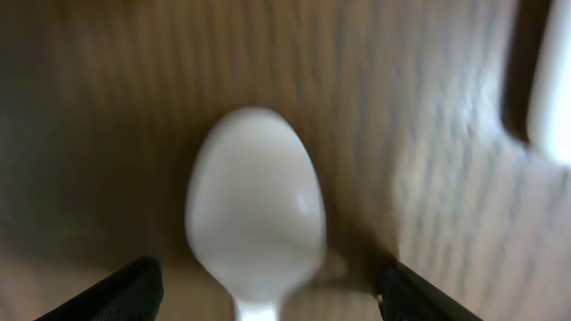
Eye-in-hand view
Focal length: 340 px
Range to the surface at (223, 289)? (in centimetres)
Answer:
about 10.1 centimetres
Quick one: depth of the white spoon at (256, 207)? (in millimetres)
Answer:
about 82 millimetres
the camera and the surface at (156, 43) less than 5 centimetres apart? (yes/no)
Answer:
no
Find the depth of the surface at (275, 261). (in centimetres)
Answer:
about 8.7 centimetres
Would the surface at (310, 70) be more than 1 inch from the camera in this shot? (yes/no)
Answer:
yes
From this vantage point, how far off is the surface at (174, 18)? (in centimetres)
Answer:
about 7.0 centimetres
